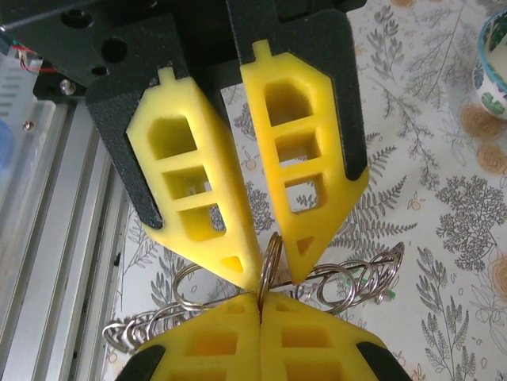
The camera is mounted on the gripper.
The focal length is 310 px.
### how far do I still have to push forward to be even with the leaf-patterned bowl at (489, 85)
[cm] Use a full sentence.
Along the tool axis, the leaf-patterned bowl sits beyond the tool tip by 19.6 cm.

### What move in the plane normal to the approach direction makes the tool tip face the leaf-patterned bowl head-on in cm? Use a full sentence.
Pointing the fingers straight at the leaf-patterned bowl calls for a shift of 19.5 cm to the right and 4.3 cm up.

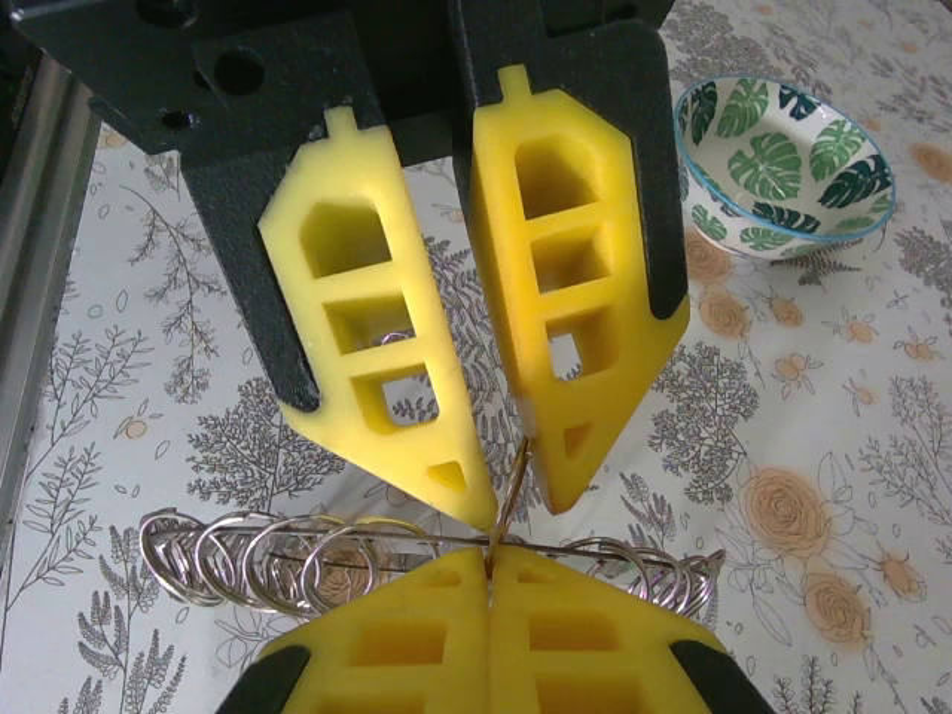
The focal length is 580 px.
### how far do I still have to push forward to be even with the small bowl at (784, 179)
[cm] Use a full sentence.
Along the tool axis, the small bowl sits beyond the tool tip by 29.2 cm.

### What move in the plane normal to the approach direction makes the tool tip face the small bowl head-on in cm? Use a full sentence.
Pointing the fingers straight at the small bowl calls for a shift of 18.6 cm to the right and 2.1 cm up.

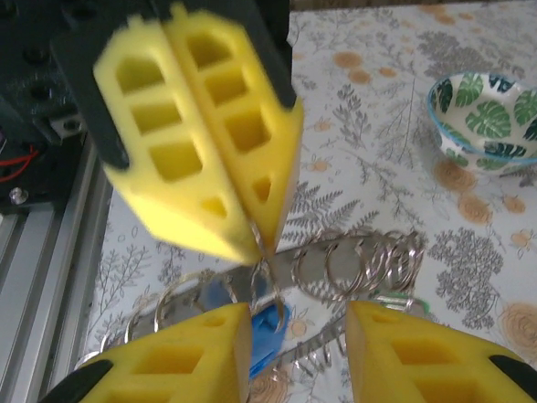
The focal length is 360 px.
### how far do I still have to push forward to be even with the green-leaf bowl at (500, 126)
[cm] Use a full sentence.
Along the tool axis, the green-leaf bowl sits beyond the tool tip by 28.4 cm.

